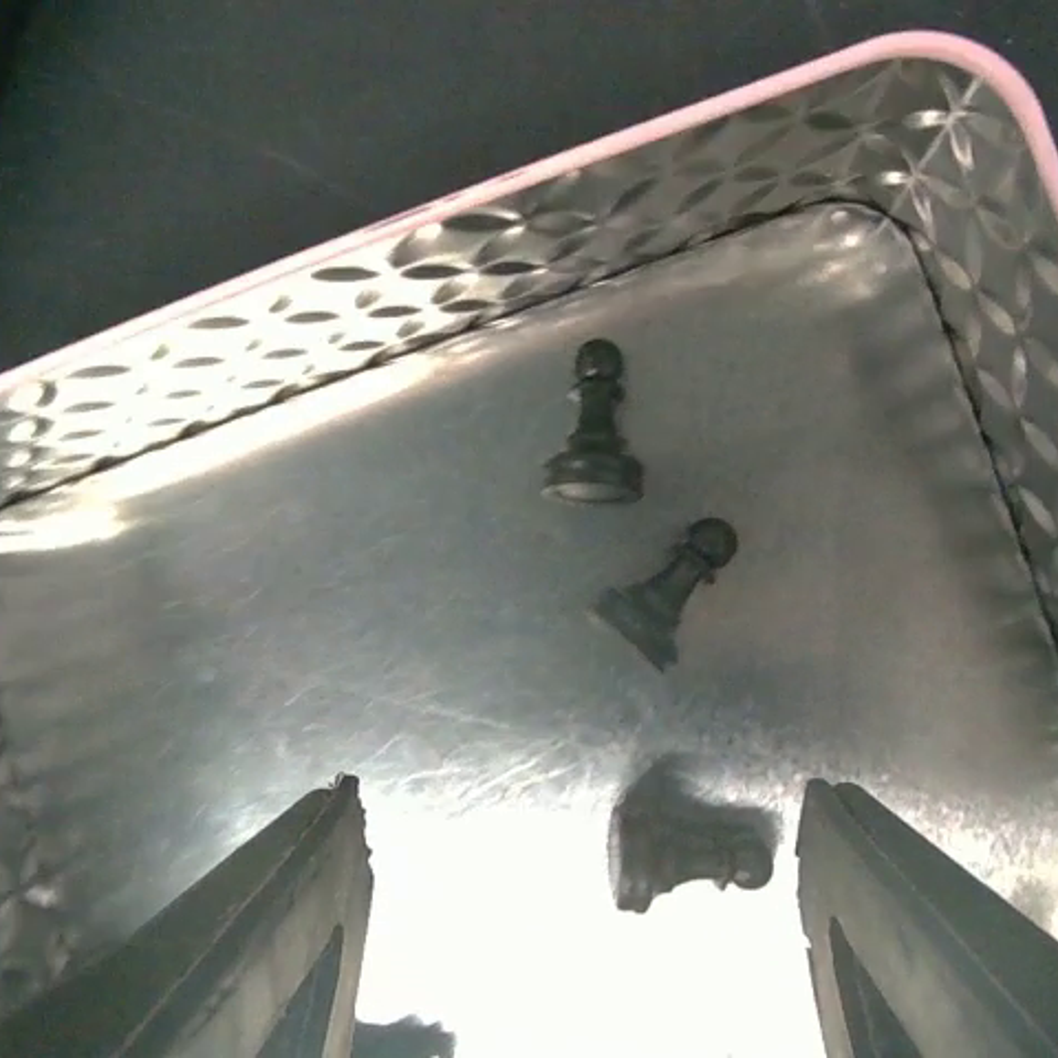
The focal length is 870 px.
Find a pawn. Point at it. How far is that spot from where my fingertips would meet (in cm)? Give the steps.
Where the fingertips would meet: pixel (582, 831), depth ≈ 9.6 cm
Pawn: pixel (594, 472), depth ≈ 12.5 cm
Forward = object depth − fingertip depth = 12.5 − 9.6 = 2.9 cm
Right of the fingertips ≈ 0.2 cm
Down from the fingertips ≈ -4.2 cm
Straight-line distance = √(forward² + right² + down²) = √(2.9² + 0.2² + (-4.2)²) = 5.1 cm
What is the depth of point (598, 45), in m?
0.140
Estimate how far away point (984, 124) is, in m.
0.091
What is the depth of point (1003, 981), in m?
0.054
